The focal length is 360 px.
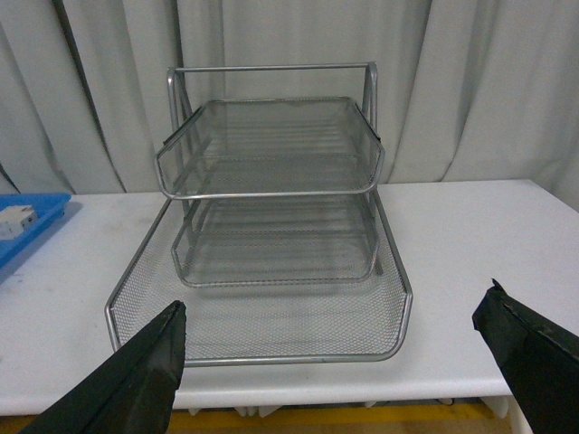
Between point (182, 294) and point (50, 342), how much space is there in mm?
160

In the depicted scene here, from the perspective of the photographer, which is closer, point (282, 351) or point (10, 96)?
point (282, 351)

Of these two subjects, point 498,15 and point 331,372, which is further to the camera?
point 498,15

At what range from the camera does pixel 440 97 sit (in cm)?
65.7

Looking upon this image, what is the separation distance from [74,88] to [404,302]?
0.659 meters

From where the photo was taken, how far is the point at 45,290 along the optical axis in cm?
50.7

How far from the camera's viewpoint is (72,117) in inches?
26.02

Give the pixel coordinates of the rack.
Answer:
(272, 195)

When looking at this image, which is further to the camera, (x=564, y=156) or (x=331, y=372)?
(x=564, y=156)

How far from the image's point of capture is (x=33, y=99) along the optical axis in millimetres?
638

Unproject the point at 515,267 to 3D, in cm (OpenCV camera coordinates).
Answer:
(33.1, 6.7, 52.4)

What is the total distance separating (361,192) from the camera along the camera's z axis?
1.190 feet

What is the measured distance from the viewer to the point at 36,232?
0.620 m

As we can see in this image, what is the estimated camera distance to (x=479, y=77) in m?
0.619

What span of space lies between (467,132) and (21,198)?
877mm

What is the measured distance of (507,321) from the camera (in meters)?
0.088

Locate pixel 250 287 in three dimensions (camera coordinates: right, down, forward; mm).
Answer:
(-55, 91, 502)

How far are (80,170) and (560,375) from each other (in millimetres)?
817
